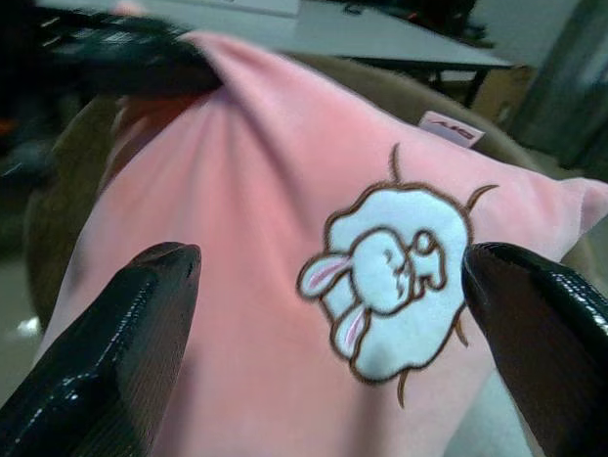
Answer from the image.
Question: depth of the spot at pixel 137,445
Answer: approx. 2.7 inches

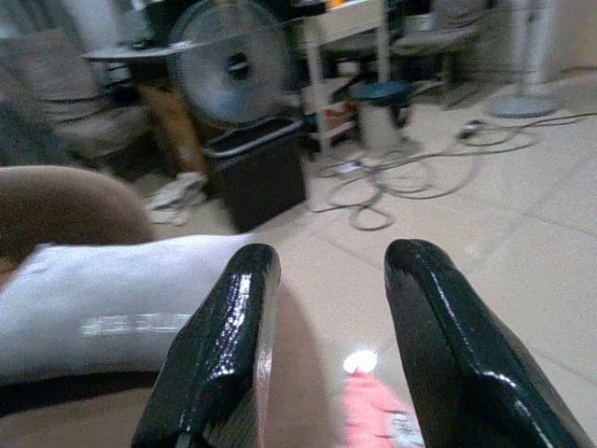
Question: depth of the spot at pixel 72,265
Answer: approx. 23.4 inches

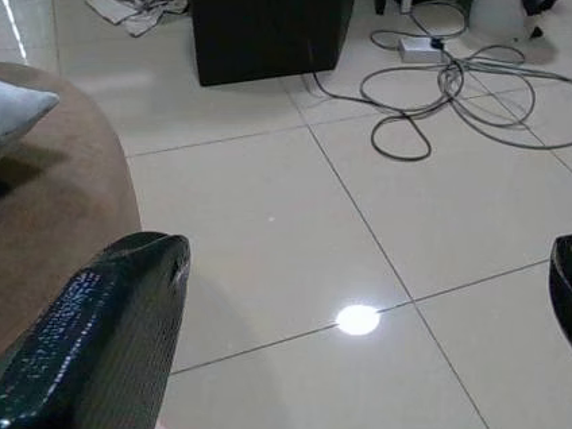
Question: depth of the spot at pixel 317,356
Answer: approx. 35.8 inches

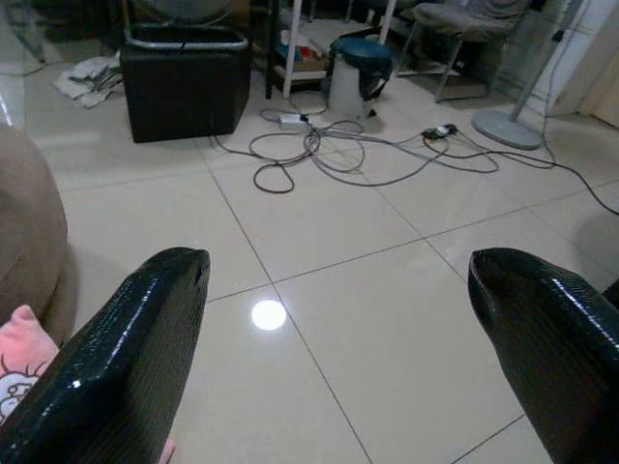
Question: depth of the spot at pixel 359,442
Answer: approx. 31.3 inches

